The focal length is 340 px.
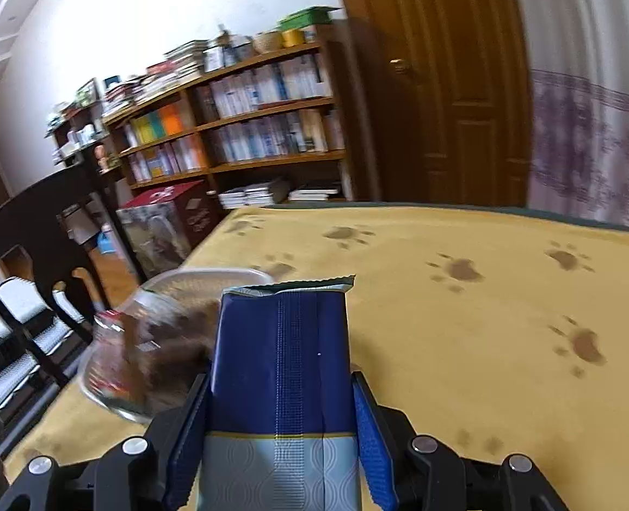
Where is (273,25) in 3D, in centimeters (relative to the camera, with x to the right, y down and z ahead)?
(-16.9, -118.7, 141.5)

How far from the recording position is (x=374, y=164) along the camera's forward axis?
166.0 cm

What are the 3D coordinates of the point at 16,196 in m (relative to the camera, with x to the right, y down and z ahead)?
(-0.628, -0.154, 0.497)

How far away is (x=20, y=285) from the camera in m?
1.548

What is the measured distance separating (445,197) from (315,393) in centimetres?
169.5

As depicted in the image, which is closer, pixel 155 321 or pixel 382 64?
pixel 155 321

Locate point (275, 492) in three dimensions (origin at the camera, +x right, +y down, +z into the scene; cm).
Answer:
(-1.0, 6.9, 7.9)

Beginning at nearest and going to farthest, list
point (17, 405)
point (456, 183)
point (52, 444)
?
point (52, 444) → point (17, 405) → point (456, 183)

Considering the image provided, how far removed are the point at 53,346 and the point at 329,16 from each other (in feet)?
6.001

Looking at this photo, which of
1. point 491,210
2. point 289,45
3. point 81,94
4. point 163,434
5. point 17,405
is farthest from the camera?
point 81,94

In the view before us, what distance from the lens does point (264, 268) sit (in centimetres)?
42.7

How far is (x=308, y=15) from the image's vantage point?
1.181 meters

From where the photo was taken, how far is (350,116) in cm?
148.4

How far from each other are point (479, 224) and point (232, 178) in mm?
1696

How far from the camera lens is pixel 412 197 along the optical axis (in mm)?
1696

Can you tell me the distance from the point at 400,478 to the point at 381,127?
1678mm

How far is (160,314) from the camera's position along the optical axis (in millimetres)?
235

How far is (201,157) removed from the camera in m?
1.845

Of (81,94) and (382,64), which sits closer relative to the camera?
(382,64)

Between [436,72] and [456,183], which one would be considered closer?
[436,72]

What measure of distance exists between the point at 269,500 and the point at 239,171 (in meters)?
1.950

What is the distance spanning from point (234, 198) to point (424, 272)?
1.626 m

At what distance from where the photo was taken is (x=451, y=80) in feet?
4.252
